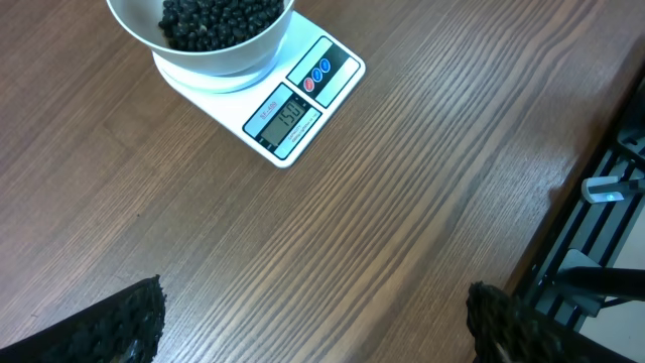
Answer this for the image: the surface at (494, 46) closer to the camera than the surface at (290, 314)? Write 1 for yes and 0 for no. -> 0
The surface at (483, 18) is further than the surface at (416, 238) by how much (inches)? -> 2.4
How distant is the surface at (485, 195) from the surface at (494, 46) (inches)? -> 7.2
How distant is the surface at (290, 314) from the surface at (483, 18) (inches)? -> 16.0
Any idea how far the surface at (44, 140) is from the surface at (416, 238) (inches)? -> 15.9
Can you tell how far the surface at (485, 195) is from the camera (inches)? -> 13.7
what is distance of the surface at (386, 165) to the camera
Use inches. -> 13.8
In this picture, how far from the camera is the surface at (44, 140) (inches)? -> 13.5
